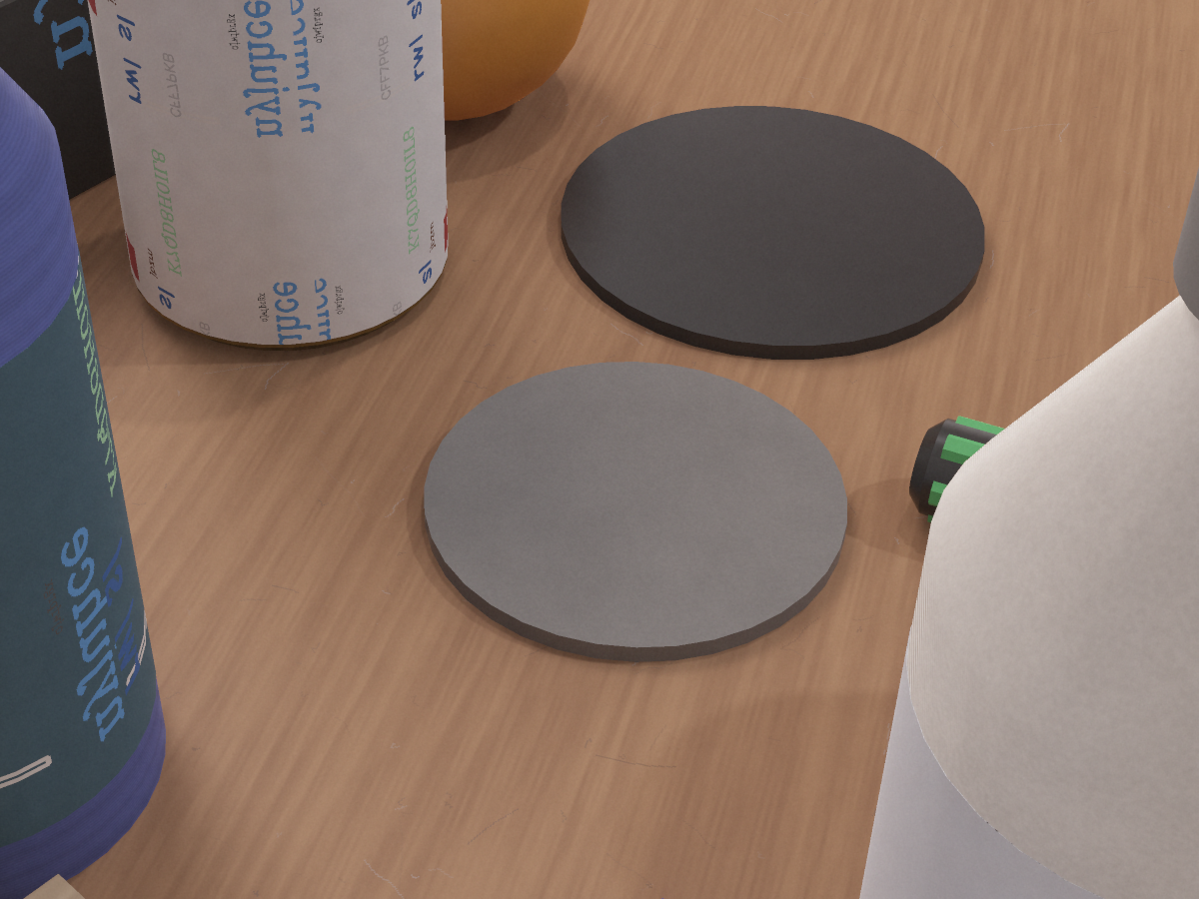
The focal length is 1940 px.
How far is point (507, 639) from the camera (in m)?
0.370
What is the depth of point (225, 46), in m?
0.381
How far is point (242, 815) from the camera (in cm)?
33.7
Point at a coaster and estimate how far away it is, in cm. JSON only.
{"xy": [634, 511], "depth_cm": 39.3}
